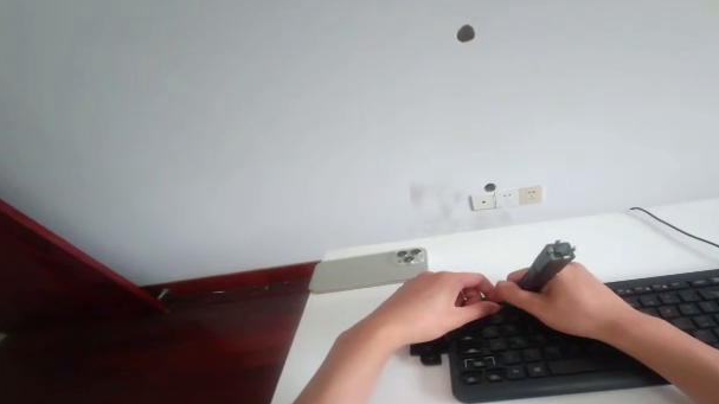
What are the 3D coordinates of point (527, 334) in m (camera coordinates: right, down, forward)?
(0.154, 0.157, 0.296)

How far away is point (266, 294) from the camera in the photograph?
6.545 feet

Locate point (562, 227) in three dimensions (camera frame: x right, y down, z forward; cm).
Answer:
(28.0, 3.6, 47.9)

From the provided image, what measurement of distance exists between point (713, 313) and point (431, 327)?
0.869ft

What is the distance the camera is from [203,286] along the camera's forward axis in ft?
6.407

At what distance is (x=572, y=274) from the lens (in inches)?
10.98

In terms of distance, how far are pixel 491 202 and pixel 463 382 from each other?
1.175 m

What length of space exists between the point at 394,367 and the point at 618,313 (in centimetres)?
22.0

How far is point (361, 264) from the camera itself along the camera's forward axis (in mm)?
520

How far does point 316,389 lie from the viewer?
0.836 ft

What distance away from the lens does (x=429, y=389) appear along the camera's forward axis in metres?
0.283

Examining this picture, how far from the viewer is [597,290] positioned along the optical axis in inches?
10.26

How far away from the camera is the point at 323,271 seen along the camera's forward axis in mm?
530

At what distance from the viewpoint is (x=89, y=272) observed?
1832 millimetres

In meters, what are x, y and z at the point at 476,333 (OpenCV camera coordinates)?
(0.111, 0.165, 0.324)

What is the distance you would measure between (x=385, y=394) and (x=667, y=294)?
0.307 meters
